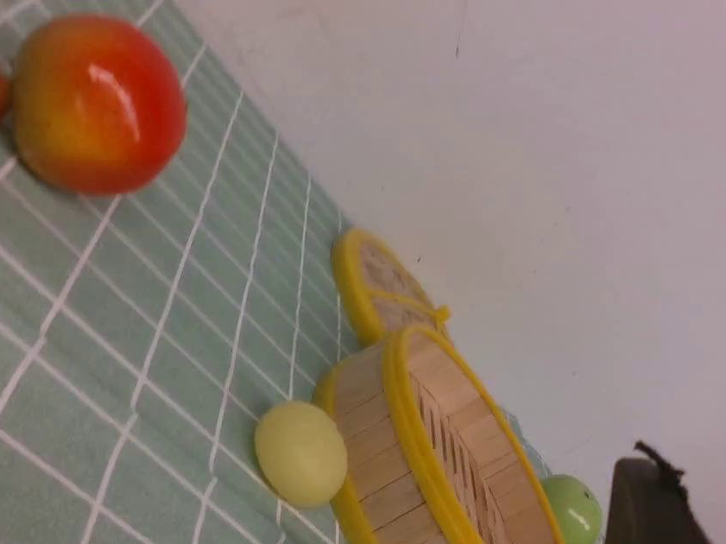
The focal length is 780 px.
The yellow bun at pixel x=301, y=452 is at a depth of 38.4 cm.
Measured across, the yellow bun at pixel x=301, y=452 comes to 4.5 cm.
